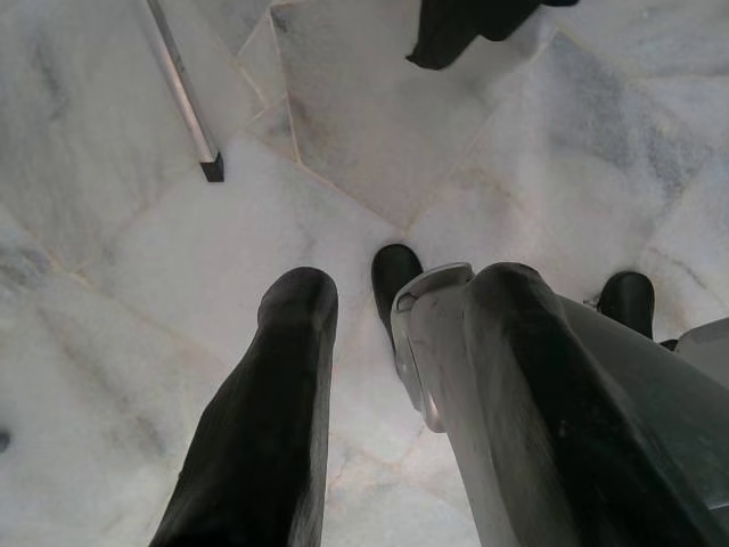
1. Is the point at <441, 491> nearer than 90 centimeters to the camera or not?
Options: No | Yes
Yes
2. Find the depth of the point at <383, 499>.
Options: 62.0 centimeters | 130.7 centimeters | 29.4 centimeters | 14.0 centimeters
62.0 centimeters
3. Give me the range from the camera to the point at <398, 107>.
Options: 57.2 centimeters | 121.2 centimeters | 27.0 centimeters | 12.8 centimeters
57.2 centimeters
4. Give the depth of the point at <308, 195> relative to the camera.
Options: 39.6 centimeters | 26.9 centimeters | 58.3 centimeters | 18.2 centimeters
58.3 centimeters
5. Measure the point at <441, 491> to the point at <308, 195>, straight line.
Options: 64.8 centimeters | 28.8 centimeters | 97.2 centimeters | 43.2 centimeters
43.2 centimeters
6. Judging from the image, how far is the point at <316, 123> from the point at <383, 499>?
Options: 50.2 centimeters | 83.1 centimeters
50.2 centimeters
